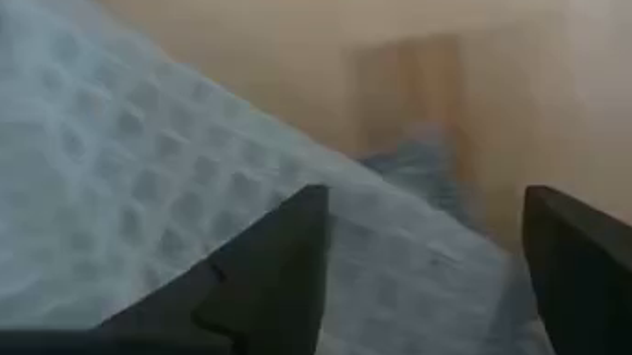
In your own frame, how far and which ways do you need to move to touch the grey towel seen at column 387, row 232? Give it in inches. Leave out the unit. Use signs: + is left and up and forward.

[+0.3, -0.2, -0.1]

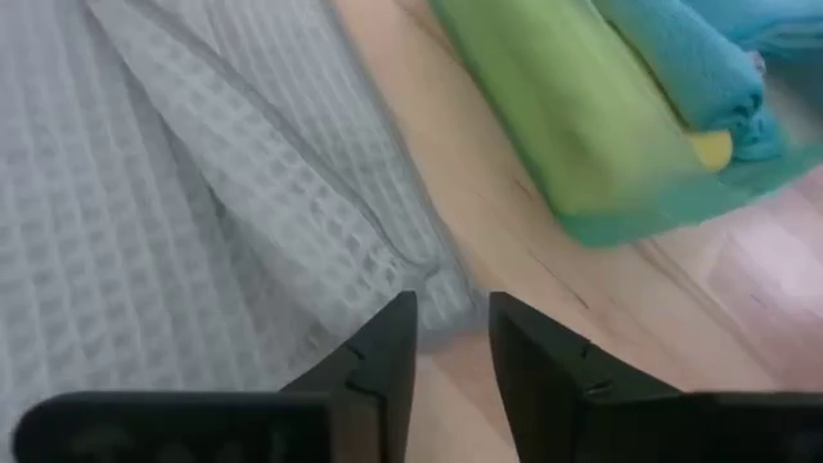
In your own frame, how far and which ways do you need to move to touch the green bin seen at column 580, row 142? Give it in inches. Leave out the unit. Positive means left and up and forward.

[-2.1, +1.3, +2.7]

